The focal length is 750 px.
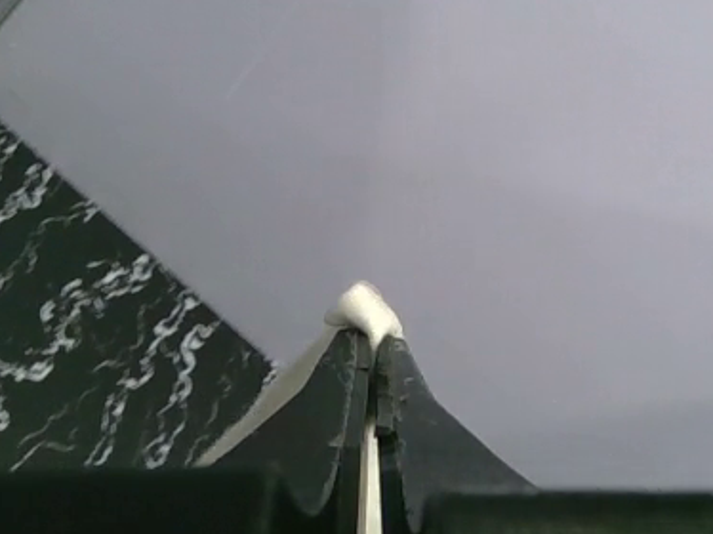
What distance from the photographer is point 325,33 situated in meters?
0.79

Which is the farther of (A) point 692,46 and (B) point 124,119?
(B) point 124,119

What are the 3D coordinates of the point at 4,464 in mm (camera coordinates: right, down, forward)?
(-307, 172, 660)

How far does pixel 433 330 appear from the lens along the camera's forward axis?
0.98m

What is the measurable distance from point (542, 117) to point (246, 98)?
1.079ft

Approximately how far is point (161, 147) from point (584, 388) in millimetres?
629

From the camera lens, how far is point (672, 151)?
805mm

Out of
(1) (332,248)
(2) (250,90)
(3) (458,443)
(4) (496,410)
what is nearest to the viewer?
(3) (458,443)

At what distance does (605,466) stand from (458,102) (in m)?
0.59

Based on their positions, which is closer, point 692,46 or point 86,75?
point 692,46

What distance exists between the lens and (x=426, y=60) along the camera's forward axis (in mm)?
786

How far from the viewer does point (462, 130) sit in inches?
32.38

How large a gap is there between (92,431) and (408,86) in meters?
0.48

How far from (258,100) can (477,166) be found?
259mm

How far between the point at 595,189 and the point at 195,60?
1.551 feet

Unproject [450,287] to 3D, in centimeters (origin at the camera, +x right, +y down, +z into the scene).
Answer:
(12.0, 2.5, 93.6)

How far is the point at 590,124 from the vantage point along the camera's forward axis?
2.627 ft

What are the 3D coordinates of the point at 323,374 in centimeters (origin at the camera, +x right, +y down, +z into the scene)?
(-0.5, 1.6, 11.4)

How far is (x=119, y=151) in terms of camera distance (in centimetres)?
89.8

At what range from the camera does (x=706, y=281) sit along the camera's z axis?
0.88 metres

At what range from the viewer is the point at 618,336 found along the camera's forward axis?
3.095 feet

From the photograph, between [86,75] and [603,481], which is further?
[603,481]

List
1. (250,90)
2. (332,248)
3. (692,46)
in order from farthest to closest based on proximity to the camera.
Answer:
1. (332,248)
2. (250,90)
3. (692,46)
